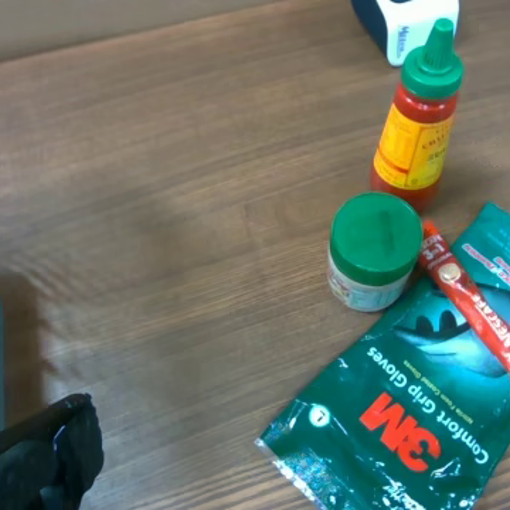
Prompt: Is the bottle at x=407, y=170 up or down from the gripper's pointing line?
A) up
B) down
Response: B) down

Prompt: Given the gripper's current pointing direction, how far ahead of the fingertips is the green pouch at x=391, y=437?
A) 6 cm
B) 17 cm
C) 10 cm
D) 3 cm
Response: B) 17 cm

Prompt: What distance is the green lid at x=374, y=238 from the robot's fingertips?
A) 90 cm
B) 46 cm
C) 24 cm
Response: C) 24 cm

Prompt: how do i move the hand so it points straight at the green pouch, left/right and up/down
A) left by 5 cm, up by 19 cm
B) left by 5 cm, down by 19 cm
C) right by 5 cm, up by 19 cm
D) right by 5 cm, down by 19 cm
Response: D) right by 5 cm, down by 19 cm

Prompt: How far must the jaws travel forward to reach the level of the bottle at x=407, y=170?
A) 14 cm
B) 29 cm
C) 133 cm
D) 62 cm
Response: B) 29 cm

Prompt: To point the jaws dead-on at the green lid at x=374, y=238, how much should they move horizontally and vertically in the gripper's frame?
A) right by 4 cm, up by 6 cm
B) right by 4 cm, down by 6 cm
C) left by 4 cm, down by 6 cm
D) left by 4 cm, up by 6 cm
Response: B) right by 4 cm, down by 6 cm

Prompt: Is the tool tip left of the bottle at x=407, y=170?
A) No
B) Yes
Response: B) Yes

